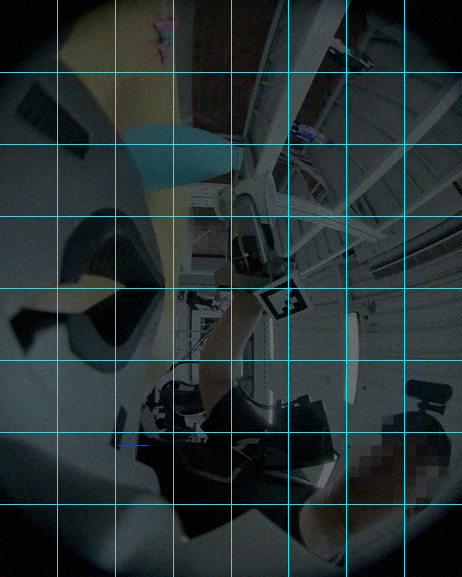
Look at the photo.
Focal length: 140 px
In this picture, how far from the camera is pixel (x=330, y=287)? 2110 mm
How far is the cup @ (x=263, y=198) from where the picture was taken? 157 mm
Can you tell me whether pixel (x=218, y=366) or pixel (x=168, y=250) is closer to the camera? pixel (x=218, y=366)
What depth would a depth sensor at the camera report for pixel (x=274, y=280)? 188 mm
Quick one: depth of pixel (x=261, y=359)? 4375 mm
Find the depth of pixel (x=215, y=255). 2424 mm
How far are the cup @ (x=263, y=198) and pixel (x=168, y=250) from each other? 260 mm
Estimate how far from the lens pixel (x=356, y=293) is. 1586 mm
